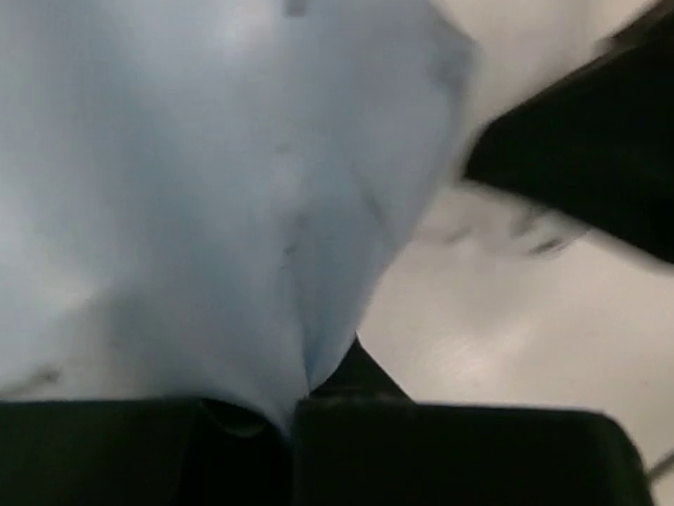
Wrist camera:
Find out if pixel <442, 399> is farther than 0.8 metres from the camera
No
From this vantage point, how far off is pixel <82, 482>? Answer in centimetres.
Estimated at 3 centimetres.
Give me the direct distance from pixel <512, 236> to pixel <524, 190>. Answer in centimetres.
Somewhere around 23 centimetres.
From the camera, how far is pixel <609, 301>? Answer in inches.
Its depth is about 16 inches.
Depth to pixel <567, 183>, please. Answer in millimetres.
Depth: 161 millimetres.
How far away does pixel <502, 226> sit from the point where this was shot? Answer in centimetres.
Roughly 39 centimetres from the viewpoint.
